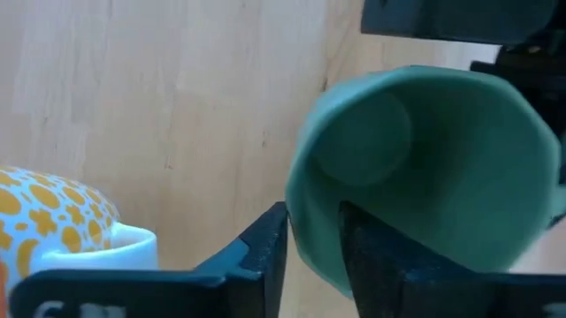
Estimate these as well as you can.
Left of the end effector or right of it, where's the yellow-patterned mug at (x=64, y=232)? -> Left, as far as I can tell.
